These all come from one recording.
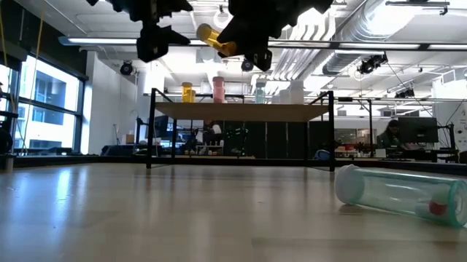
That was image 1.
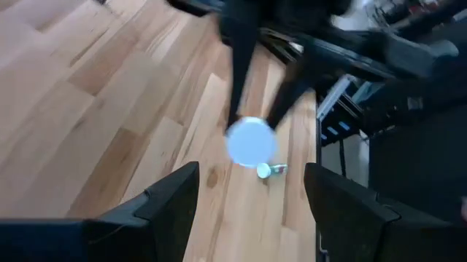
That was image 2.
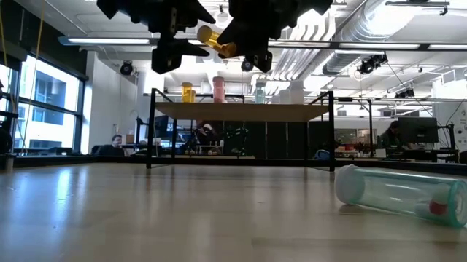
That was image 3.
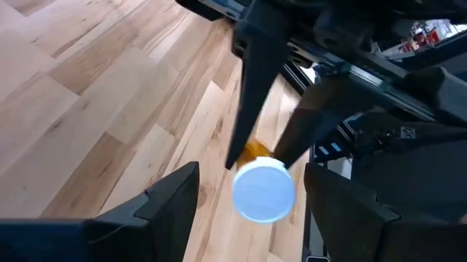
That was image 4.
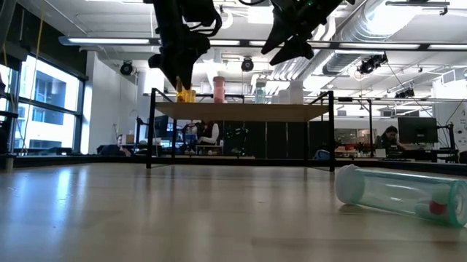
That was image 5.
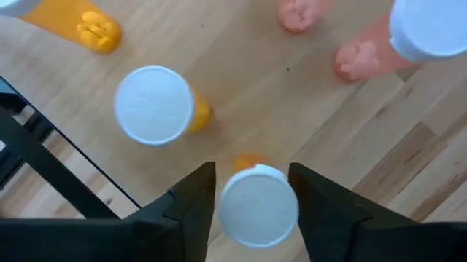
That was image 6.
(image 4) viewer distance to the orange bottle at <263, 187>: 4.2 inches
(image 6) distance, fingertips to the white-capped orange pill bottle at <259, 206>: 1.2 inches
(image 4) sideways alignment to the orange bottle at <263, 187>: 0.1 inches right
